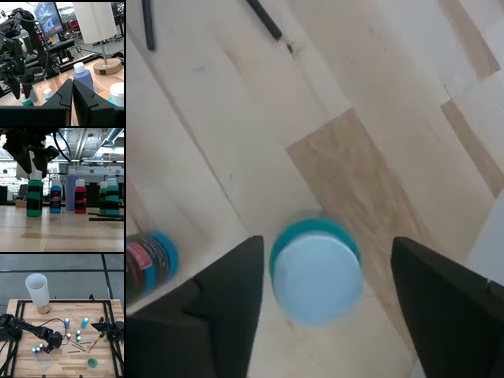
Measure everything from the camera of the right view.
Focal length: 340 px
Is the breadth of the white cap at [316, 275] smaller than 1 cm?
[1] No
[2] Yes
1
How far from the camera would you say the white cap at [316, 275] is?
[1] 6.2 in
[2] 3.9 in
2
